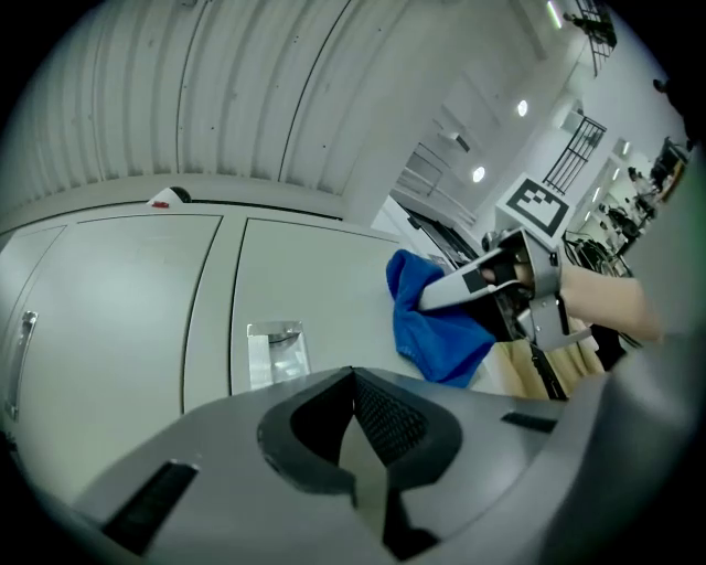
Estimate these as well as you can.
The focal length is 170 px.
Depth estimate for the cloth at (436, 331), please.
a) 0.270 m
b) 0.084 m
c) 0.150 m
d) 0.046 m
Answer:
c
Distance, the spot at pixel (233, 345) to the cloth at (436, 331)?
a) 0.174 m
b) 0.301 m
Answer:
a
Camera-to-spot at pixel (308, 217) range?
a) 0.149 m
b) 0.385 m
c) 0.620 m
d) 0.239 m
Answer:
d
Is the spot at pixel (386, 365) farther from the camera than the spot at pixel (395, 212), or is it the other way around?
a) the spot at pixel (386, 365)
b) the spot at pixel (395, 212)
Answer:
b
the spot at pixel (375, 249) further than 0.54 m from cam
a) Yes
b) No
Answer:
b
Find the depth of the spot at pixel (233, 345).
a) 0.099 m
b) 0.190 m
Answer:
a
